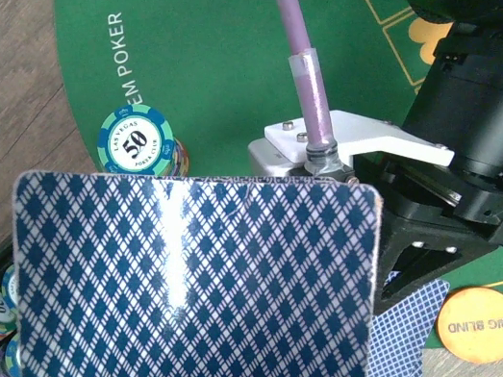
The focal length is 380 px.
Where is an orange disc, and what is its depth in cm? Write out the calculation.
Location: (469, 322)
Endpoints: (469, 288), (469, 361)
Size in the image = 361 - 288 = 73 px
Physical size ≈ 4.7 cm
Depth = focal length · physical size / size in the image = 380 · 4.7 / 73 = 24.5 cm
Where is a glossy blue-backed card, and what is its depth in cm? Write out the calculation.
Location: (196, 312)
Endpoints: (20, 313), (369, 321)
Size in the image = √((369 - 20)² + (321 - 313)²) = 349 px
Physical size ≈ 5.2 cm
Depth = focal length · physical size / size in the image = 380 · 5.2 / 349 = 5.7 cm
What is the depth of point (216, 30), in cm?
26.3
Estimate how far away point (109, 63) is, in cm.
27.7
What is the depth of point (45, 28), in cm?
28.6
